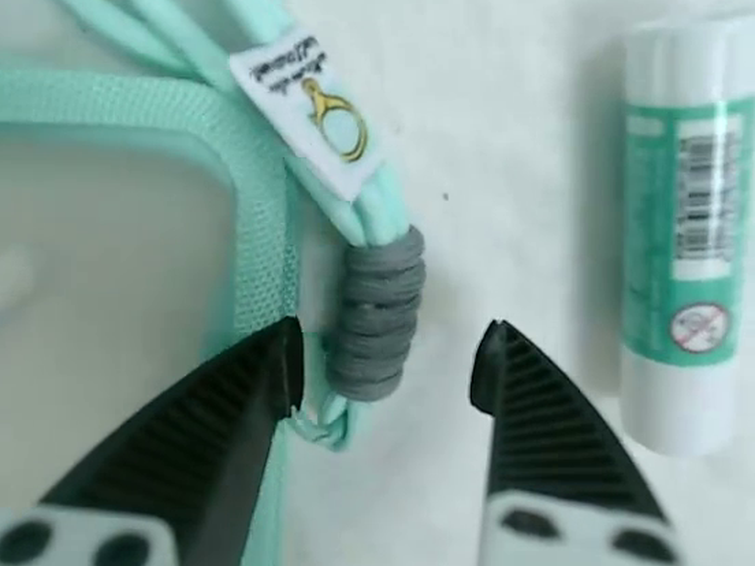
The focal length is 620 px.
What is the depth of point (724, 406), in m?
0.126
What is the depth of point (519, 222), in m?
0.137
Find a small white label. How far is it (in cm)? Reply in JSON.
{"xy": [305, 108], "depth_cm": 11.8}
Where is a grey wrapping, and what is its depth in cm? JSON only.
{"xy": [375, 313], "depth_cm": 13.0}
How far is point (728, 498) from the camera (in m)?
0.158
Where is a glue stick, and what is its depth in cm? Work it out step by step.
Pixel: (687, 231)
Edges: (684, 456), (690, 21)
Apparent size = sqrt((690 - 684)^2 + (456 - 21)^2) = 435 px
Real size: about 8.7 cm
Distance from the camera = focal length * real size / apparent size = 620 * 8.7 / 435 = 12.4 cm
